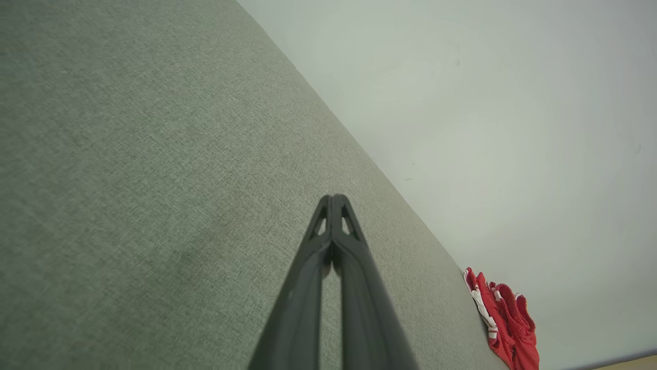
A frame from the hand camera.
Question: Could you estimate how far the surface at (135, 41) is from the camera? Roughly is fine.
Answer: 0.17 m

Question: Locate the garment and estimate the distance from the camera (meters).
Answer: (505, 319), 0.46 m

